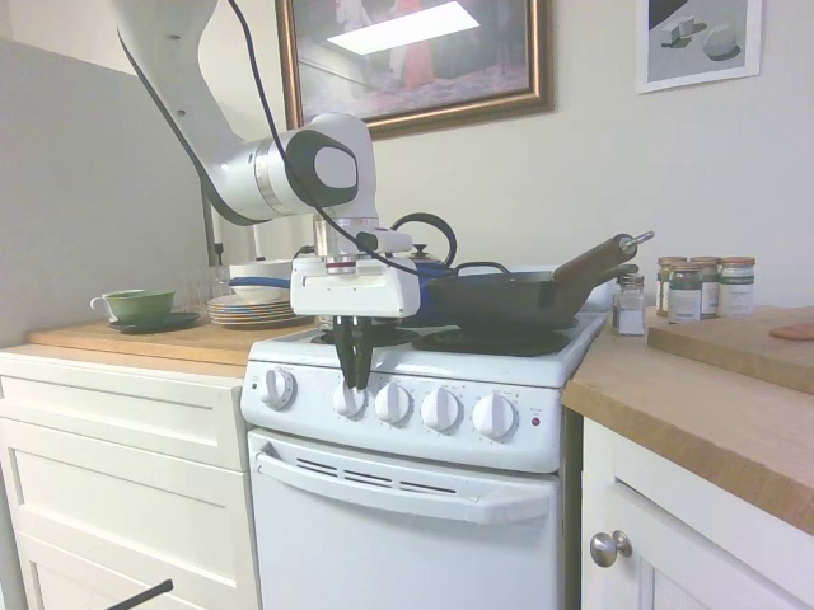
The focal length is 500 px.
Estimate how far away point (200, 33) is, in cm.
49.6
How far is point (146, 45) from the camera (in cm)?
46.9
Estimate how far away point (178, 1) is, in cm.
43.1
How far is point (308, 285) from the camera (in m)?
0.69
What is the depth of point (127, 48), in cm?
49.6
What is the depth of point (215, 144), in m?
0.58
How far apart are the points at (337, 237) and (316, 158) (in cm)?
11.0
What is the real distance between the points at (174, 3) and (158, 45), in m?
0.05
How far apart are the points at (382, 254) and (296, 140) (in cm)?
15.9
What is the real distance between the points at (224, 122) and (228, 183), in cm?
7.6
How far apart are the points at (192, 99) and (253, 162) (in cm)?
9.1
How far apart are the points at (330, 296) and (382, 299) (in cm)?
8.7
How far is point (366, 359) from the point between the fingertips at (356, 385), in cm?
4.0
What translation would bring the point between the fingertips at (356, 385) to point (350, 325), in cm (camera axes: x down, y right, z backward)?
-8.2, -0.7, 1.8
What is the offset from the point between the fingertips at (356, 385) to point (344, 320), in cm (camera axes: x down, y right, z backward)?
-8.8, -1.6, 1.2
